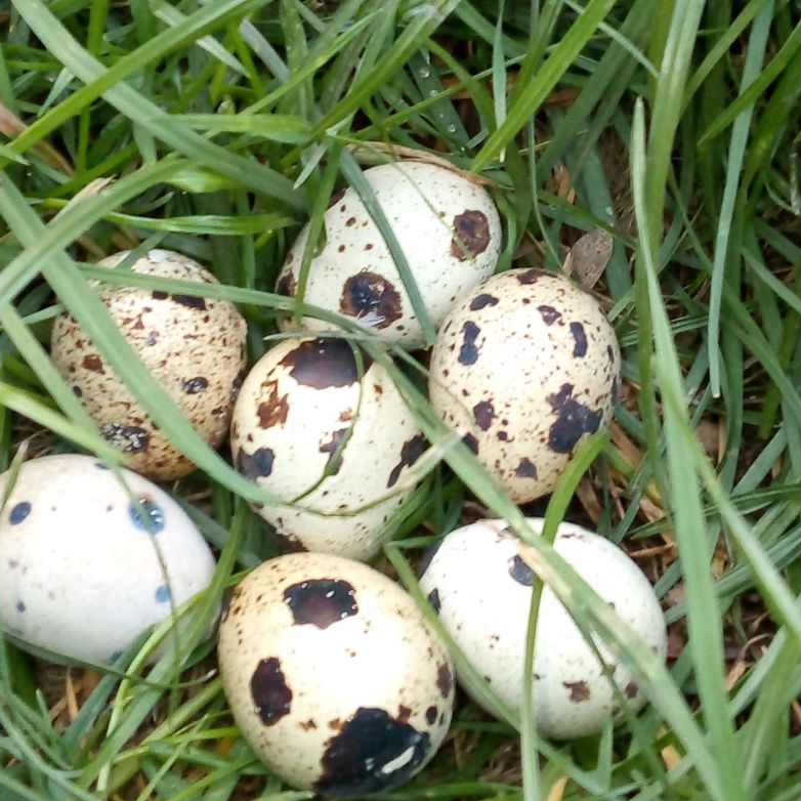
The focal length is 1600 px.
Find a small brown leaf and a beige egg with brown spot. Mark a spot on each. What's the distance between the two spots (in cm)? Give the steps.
Small brown leaf: pixel (589, 257), depth ≈ 22.9 cm
Beige egg with brown spot: pixel (334, 674), depth ≈ 19.5 cm
Offset in the image plane ≈ 6.6 cm
Depth offset = 22.9 − 19.5 = 3.4 cm
Distance = √(offset in the image plane² + depth offset²) = √(6.6² + 3.4²) = 7.4 cm
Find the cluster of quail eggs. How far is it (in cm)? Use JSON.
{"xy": [333, 490], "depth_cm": 20.6}
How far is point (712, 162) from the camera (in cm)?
21.5
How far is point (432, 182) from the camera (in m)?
0.215
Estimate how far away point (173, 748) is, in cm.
20.9
